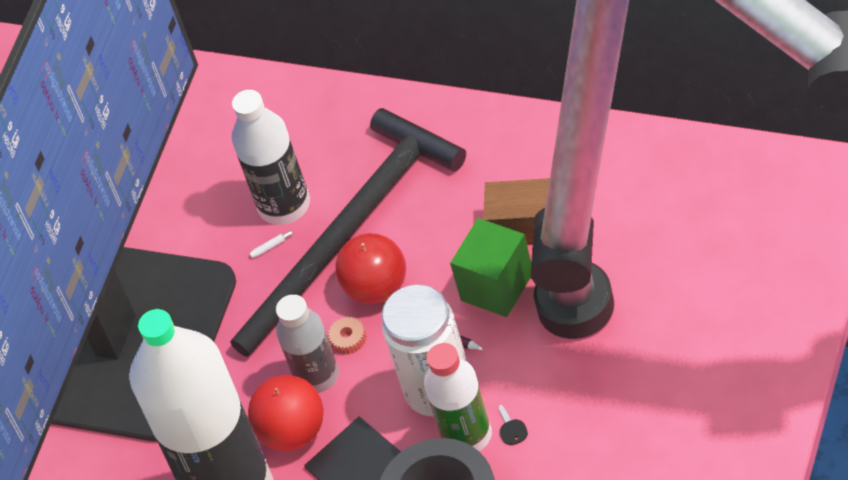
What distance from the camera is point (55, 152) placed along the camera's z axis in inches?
107.88

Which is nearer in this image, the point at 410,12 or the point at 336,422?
the point at 336,422

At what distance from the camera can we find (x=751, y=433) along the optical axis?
9.213 ft

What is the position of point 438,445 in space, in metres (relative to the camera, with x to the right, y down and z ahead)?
(0.014, 0.200, 2.805)

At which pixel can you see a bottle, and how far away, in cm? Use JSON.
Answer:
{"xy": [305, 343], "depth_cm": 285.2}

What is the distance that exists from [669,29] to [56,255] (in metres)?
0.806

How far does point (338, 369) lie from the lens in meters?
2.932

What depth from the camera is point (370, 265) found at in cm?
292.4

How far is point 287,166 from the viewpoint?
2.988 meters

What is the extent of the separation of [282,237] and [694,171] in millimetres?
436

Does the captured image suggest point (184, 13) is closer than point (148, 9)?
No

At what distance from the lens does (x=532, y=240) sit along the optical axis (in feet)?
9.763

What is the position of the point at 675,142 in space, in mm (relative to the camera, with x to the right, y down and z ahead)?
(263, -102, 3026)

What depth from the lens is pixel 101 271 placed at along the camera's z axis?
288.1 centimetres

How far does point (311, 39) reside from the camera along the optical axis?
344.5cm

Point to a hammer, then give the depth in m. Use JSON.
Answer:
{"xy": [352, 216], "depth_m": 3.013}

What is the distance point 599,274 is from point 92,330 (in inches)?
20.40

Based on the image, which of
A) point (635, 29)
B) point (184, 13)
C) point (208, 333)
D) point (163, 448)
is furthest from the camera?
point (184, 13)

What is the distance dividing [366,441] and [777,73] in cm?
69.0
